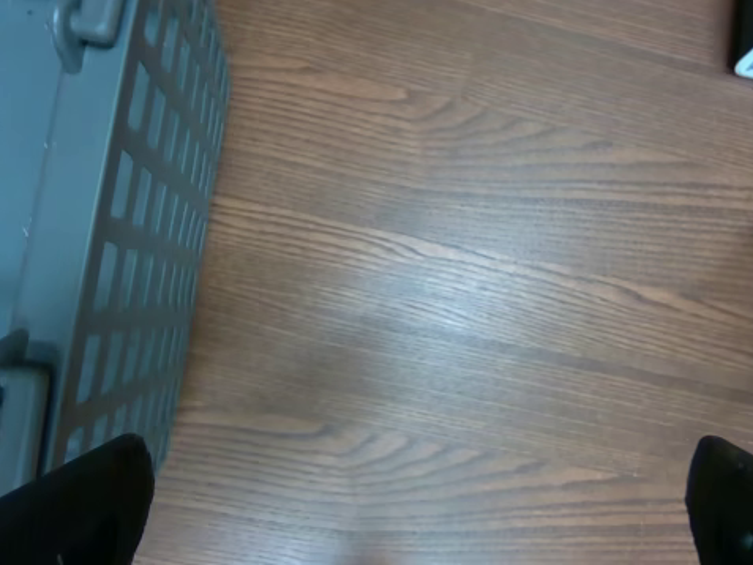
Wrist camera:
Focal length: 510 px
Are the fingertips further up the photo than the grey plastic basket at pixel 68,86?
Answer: No.
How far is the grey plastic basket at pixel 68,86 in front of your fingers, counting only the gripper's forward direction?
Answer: 4 inches or so.
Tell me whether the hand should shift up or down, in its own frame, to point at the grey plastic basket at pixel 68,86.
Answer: It's up.
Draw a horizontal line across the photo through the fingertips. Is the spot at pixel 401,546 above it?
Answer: No.
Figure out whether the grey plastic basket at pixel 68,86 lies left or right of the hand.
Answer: Left for the grey plastic basket at pixel 68,86.
